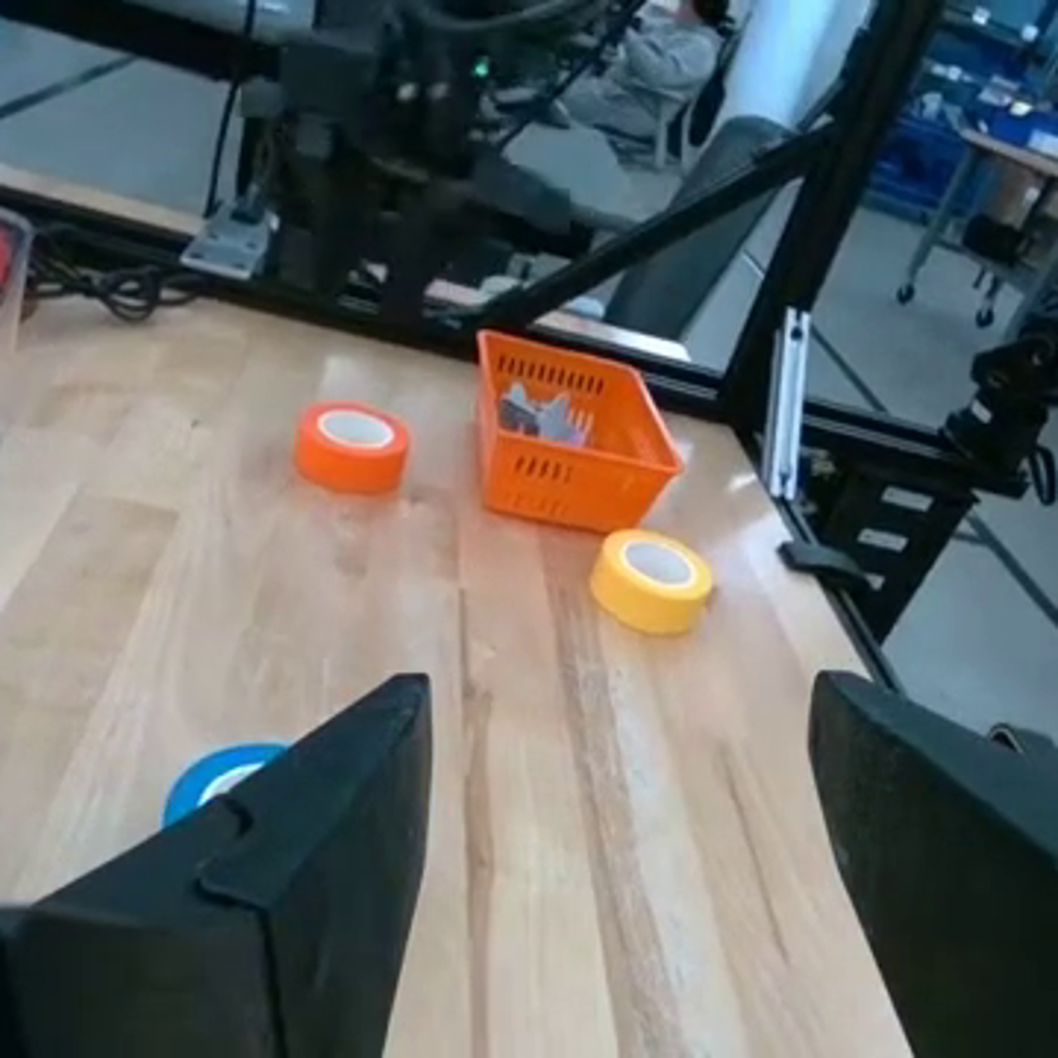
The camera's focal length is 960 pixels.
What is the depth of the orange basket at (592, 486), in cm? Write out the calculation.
Real size ≈ 11.8 cm
Opposite edges: (478, 419), (680, 459)
Apparent size = √((680 − 478)² + (459 − 419)²) = 206 px
Depth = focal length × real size / apparent size = 960 × 11.8 / 206 = 55.0 cm
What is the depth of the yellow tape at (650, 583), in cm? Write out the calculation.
Real size ≈ 5.8 cm
Opposite edges: (597, 561), (703, 604)
Apparent size = √((703 − 597)² + (604 − 561)²) = 114 px
Depth = focal length × real size / apparent size = 960 × 5.8 / 114 = 48.8 cm
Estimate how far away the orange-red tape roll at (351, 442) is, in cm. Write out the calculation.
Real size ≈ 5.9 cm
Opposite edges: (298, 448), (407, 448)
Apparent size = 407 − 298 = 109 px
Depth = focal length × real size / apparent size = 960 × 5.9 / 109 = 52.0 cm
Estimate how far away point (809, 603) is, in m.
0.561
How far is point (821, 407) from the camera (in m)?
0.811
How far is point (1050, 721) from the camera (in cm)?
209.8
